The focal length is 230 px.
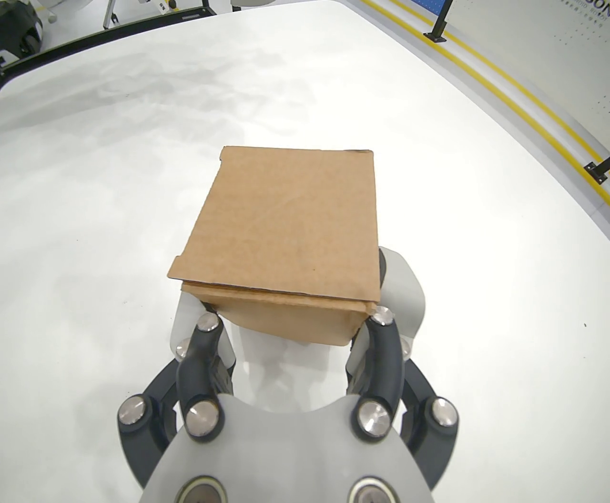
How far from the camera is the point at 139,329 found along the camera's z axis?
6.59 inches

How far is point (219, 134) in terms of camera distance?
0.810 feet

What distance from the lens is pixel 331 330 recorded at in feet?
0.34

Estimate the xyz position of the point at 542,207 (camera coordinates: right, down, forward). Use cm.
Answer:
(27.1, -4.4, 24.7)

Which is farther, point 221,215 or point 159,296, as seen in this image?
point 159,296

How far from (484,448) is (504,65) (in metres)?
1.81

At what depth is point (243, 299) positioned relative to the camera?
0.278ft

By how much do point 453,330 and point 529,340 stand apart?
71 mm

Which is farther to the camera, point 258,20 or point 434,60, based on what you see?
point 434,60

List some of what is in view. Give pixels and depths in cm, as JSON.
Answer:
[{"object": "brown cardboard carton", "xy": [287, 228], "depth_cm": 9.4}]

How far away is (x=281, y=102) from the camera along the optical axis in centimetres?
27.4

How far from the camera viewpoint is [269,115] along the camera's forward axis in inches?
10.39

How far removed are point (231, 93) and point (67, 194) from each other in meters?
0.20

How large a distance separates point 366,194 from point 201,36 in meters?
0.39

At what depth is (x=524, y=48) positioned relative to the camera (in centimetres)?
103.3

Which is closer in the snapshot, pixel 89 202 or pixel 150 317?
pixel 150 317

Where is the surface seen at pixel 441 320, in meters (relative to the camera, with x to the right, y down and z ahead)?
(0.114, 0.062, 0.189)

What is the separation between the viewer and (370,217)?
0.10m
